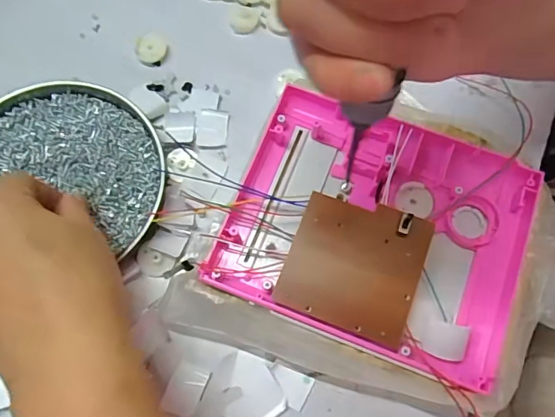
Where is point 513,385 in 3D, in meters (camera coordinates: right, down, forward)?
(0.125, 0.094, 0.256)

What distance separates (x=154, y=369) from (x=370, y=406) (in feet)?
0.424

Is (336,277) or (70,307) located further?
(336,277)

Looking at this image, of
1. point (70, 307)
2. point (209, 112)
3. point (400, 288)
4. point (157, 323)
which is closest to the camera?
point (70, 307)

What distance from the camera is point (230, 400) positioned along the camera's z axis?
0.281 meters

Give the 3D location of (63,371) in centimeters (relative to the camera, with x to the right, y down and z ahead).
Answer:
(-8.4, 6.4, 18.9)

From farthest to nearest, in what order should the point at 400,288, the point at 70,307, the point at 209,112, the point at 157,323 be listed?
the point at 209,112 > the point at 157,323 > the point at 400,288 > the point at 70,307

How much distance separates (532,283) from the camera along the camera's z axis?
0.273 m

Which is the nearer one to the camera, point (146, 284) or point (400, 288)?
point (400, 288)

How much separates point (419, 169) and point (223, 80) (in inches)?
6.08

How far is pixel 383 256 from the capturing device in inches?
10.58

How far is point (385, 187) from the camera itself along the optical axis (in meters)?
0.290

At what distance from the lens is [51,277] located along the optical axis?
210mm

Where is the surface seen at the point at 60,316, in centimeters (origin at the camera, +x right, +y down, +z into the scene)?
(-9.0, 4.5, 20.0)

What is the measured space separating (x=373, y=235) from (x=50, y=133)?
8.52 inches

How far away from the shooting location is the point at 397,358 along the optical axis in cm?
25.2

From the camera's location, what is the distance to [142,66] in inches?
13.85

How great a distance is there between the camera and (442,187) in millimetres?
290

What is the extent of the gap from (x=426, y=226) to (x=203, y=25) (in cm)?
22.6

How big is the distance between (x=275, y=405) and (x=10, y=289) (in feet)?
0.517

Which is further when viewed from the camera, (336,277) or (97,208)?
(97,208)

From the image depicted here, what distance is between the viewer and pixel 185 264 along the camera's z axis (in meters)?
0.268

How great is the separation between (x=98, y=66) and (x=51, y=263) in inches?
7.53
